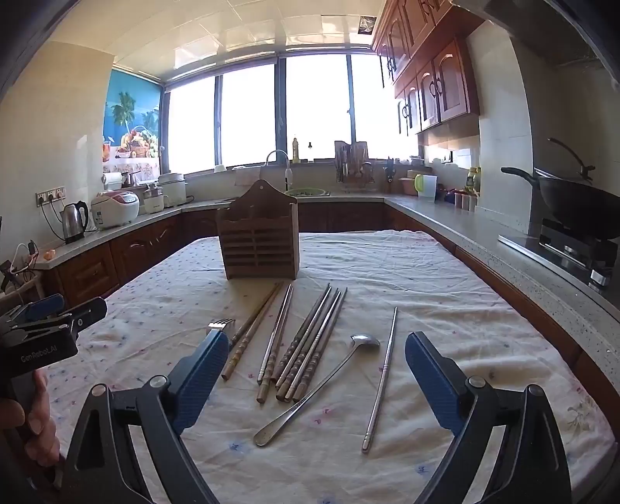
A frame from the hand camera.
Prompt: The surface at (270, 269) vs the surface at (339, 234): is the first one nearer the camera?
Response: yep

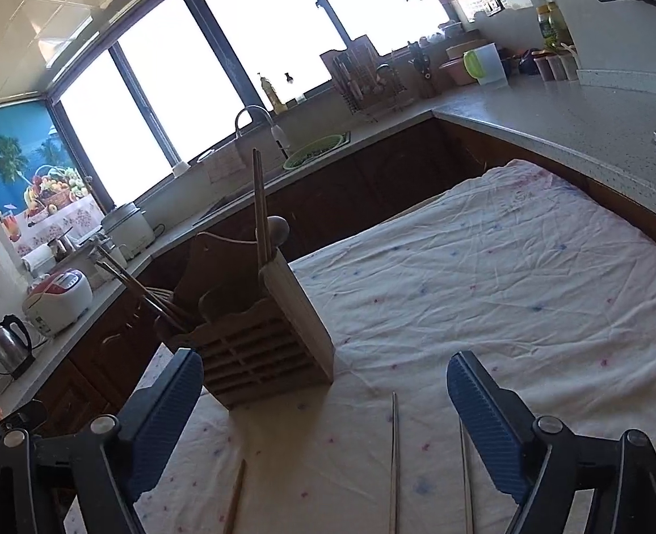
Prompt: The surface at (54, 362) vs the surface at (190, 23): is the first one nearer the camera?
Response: yep

